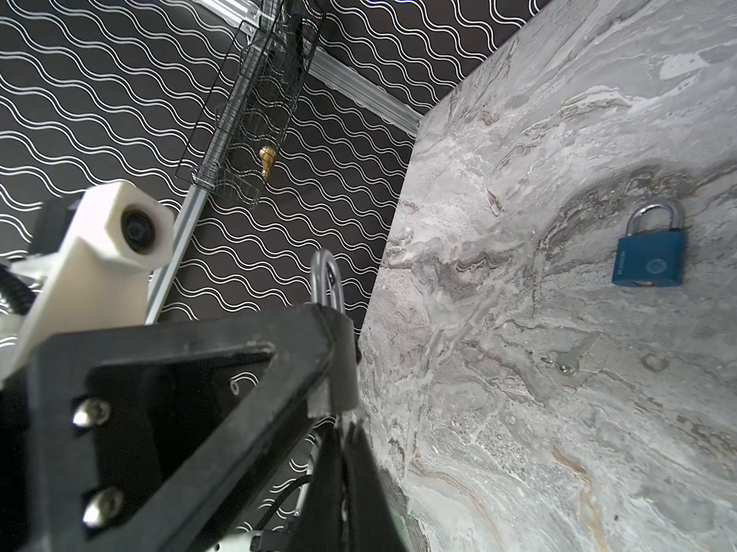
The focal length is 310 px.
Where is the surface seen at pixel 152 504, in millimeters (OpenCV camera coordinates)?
(-49, 49, 68)

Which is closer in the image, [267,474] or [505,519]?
[267,474]

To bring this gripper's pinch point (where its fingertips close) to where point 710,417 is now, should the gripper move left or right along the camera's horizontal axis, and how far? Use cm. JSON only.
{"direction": "right", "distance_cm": 20.5}

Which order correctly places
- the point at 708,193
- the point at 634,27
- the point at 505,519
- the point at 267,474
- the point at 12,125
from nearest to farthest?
1. the point at 267,474
2. the point at 708,193
3. the point at 505,519
4. the point at 634,27
5. the point at 12,125

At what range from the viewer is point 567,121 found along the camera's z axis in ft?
1.173

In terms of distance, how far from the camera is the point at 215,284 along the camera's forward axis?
0.580 meters

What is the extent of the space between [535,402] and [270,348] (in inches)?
11.04

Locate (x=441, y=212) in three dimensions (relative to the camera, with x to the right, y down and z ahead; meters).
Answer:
(0.118, -0.100, 0.525)

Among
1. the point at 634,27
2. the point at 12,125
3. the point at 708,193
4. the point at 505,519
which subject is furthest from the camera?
the point at 12,125

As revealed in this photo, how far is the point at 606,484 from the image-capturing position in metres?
0.228

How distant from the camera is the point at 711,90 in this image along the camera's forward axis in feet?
0.824

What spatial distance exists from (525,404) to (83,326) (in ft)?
1.058

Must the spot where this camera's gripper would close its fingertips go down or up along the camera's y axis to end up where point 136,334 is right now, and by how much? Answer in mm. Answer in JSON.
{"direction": "up", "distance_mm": 33}

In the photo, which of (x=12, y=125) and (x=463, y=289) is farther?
(x=12, y=125)

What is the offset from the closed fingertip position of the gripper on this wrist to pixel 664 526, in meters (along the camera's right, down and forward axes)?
(0.180, 0.088, 0.104)

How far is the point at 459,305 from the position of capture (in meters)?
0.410

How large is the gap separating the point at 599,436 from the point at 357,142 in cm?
67.8

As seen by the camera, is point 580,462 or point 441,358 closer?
point 580,462

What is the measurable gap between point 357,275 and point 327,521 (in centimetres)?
66.0

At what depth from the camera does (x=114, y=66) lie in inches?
20.44

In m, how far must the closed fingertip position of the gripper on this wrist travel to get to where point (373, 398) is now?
0.442

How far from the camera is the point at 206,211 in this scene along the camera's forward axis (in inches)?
22.81

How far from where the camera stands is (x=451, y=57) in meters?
0.621

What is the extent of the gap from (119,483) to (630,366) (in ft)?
0.974

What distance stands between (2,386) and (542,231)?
393 mm

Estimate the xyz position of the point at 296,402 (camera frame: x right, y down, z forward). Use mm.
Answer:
(-19, 31, 80)

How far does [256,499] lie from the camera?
10.8cm
